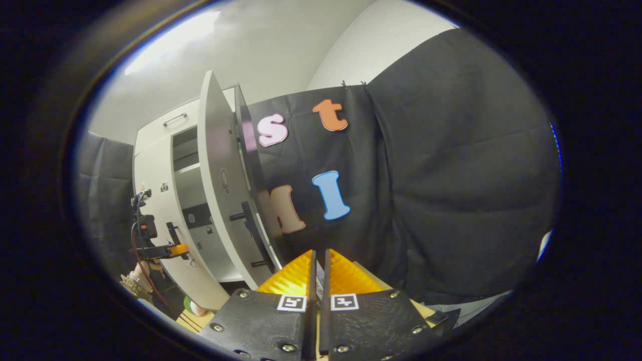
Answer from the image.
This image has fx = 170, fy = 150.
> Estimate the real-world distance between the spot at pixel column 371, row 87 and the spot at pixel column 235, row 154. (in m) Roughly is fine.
Roughly 1.11 m
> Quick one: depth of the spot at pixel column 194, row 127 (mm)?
Roughly 401 mm
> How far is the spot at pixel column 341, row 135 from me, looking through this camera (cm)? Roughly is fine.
Roughly 95 cm
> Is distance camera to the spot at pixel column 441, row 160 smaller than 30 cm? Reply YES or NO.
NO
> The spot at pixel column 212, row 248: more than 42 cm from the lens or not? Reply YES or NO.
YES
